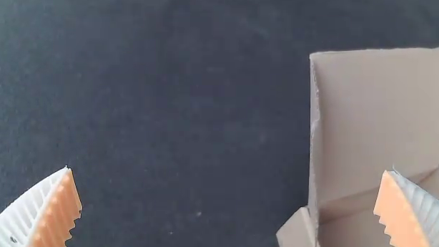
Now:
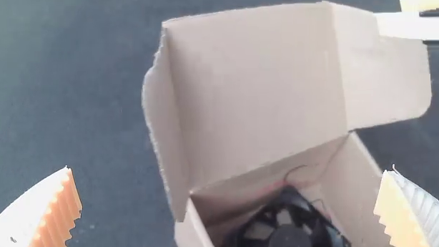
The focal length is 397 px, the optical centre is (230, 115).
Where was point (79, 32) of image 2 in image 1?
[191, 11]
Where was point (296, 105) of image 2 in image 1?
[406, 138]
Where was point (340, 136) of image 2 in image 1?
[432, 167]
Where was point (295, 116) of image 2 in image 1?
[403, 148]
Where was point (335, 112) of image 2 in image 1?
[433, 146]
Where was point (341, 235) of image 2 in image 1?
out of view
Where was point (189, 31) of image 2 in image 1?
[336, 66]
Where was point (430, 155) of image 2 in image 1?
out of view
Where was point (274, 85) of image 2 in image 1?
[393, 120]
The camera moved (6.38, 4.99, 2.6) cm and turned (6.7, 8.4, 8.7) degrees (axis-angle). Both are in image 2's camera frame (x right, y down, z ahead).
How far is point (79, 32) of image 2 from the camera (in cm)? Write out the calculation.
Same point in image 1: (191, 11)
Lens distortion: too large to triangulate
Estimated depth: about 52.0 cm
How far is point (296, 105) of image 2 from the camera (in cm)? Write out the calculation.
Same point in image 1: (406, 138)
Lens distortion: too large to triangulate
Estimated depth: about 33.3 cm
